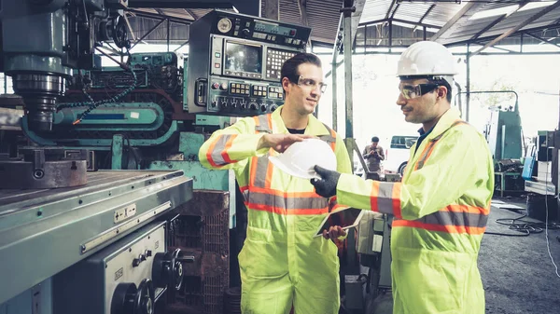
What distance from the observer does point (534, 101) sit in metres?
11.8

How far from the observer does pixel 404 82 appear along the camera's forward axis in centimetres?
150

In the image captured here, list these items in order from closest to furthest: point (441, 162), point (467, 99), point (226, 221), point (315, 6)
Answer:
point (441, 162), point (226, 221), point (315, 6), point (467, 99)

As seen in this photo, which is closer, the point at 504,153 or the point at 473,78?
the point at 504,153

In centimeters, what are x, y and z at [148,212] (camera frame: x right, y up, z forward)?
(-39, -17, 114)

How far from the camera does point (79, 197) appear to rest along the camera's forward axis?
0.86 metres

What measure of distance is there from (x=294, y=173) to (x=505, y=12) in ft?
26.3

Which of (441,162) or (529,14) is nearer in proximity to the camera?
(441,162)

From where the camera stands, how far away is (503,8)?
281 inches

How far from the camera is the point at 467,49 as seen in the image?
10312 mm

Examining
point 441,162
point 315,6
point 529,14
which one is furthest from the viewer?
point 529,14

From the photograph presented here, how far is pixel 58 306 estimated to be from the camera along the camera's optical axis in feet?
2.95

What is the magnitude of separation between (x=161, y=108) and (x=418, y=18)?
8.70 metres

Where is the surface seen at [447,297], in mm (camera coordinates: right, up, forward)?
(547, -461, 1243)

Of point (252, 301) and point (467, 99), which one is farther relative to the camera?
point (467, 99)

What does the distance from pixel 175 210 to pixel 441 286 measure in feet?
4.06

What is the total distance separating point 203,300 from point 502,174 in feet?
26.3

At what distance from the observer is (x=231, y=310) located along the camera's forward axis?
2.10m

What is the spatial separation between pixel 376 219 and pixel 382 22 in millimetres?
9286

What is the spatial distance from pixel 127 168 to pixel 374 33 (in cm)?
1014

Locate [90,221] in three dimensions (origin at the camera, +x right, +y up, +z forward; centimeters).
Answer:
(-41, -14, 83)

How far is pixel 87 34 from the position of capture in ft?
4.00

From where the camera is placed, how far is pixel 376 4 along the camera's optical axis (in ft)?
26.5
